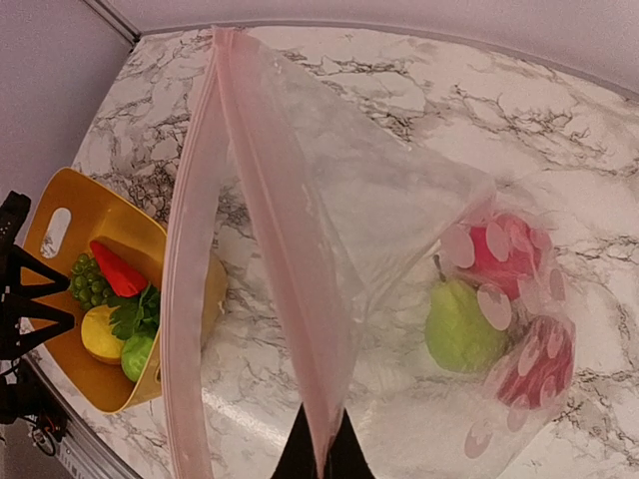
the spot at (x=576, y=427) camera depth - 0.235 meters
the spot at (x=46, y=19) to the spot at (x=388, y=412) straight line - 0.877 meters
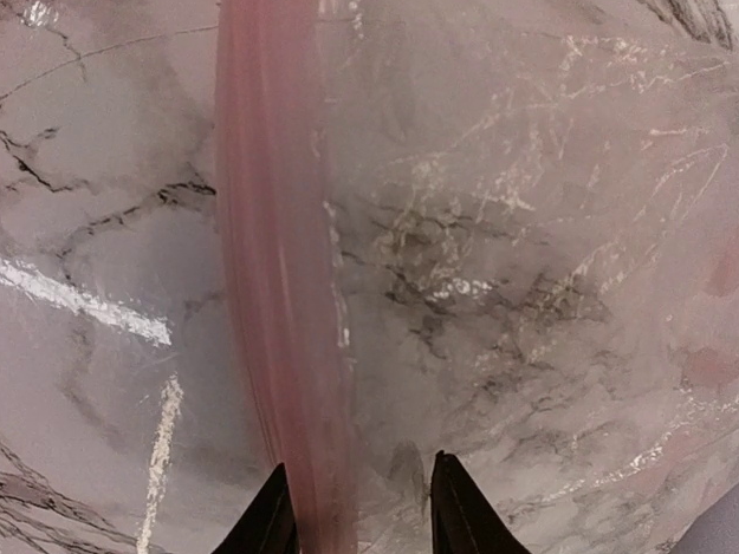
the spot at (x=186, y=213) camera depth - 0.081 meters
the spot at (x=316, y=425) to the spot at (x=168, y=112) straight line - 0.085 meters
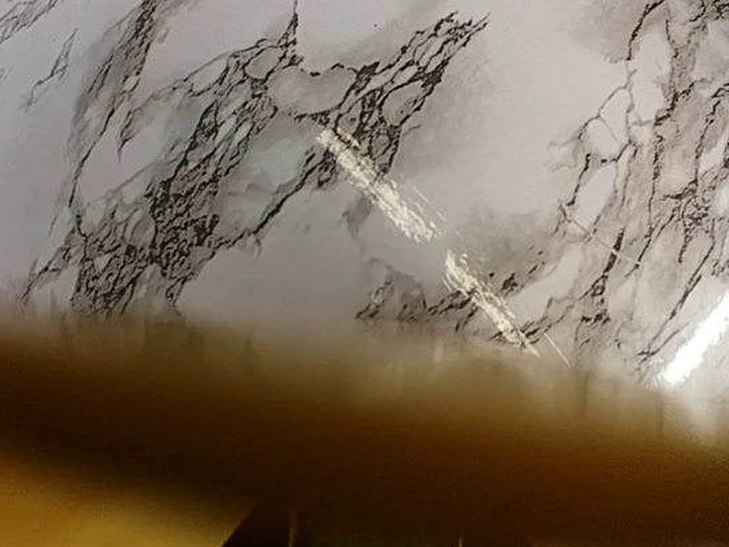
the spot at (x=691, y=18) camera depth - 0.110 meters
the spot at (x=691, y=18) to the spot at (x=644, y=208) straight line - 0.075 meters
